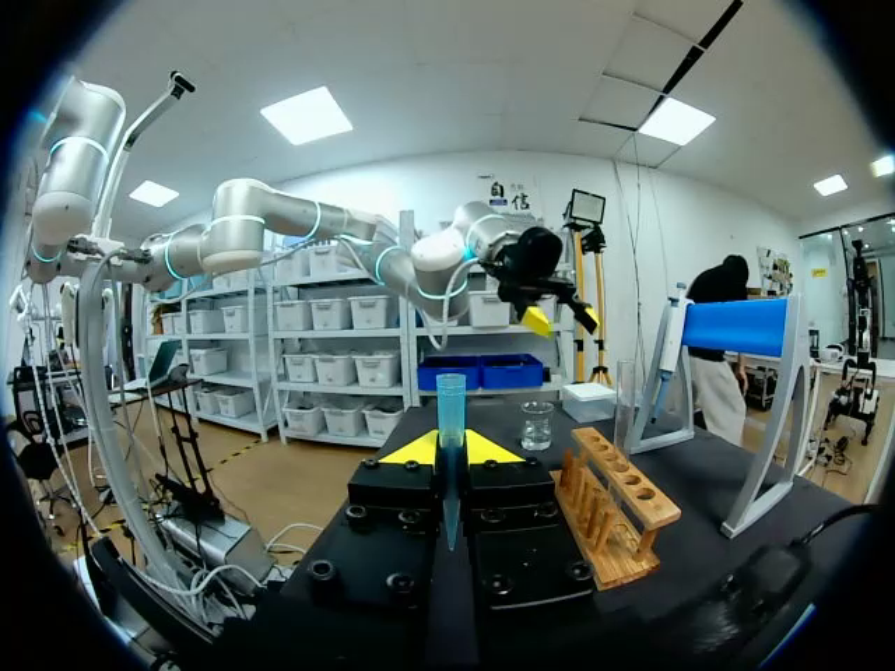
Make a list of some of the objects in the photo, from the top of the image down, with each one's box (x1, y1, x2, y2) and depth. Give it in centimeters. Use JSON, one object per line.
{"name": "white storage bin", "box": [468, 291, 510, 327], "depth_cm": 191.2}
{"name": "white storage bin", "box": [348, 295, 397, 330], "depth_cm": 205.5}
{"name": "white storage bin", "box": [309, 299, 351, 330], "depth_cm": 210.1}
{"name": "white storage bin", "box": [274, 301, 312, 331], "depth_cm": 209.6}
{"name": "white storage bin", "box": [221, 305, 267, 334], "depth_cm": 206.6}
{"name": "white storage bin", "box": [189, 309, 224, 334], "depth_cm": 212.2}
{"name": "white storage bin", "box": [190, 348, 228, 375], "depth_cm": 222.3}
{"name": "white storage bin", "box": [354, 352, 399, 387], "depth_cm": 201.9}
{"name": "blue plastic bin", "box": [480, 354, 544, 389], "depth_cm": 191.7}
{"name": "white box", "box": [313, 354, 357, 386], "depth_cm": 205.3}
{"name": "white storage bin", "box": [284, 354, 316, 383], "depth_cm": 214.7}
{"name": "blue plastic bin", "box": [418, 356, 481, 391], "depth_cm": 220.3}
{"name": "white metal shelf", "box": [277, 379, 404, 396], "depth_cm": 203.9}
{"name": "white storage bin", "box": [215, 387, 255, 418], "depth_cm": 219.4}
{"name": "glass beaker", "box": [520, 401, 554, 452], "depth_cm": 51.4}
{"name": "white storage bin", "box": [282, 401, 324, 436], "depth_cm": 205.3}
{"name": "white storage bin", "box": [323, 404, 364, 438], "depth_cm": 208.4}
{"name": "white box", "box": [362, 408, 404, 439], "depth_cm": 205.8}
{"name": "wooden test tube rack", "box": [551, 428, 681, 590], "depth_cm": 19.4}

